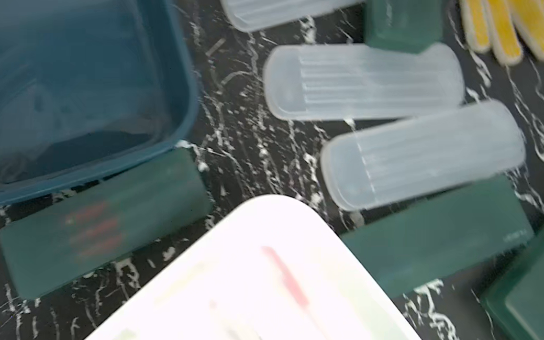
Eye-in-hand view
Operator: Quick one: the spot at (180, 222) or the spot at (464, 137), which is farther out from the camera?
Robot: the spot at (464, 137)
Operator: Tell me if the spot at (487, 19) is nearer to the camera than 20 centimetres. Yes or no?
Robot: no
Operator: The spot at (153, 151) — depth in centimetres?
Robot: 27.9 centimetres
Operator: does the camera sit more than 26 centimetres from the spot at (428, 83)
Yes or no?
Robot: yes
